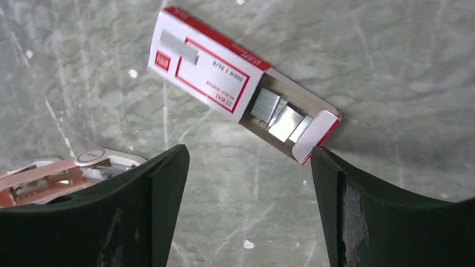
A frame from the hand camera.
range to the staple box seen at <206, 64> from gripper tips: 2 inches.
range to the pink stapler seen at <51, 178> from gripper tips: 7 inches.
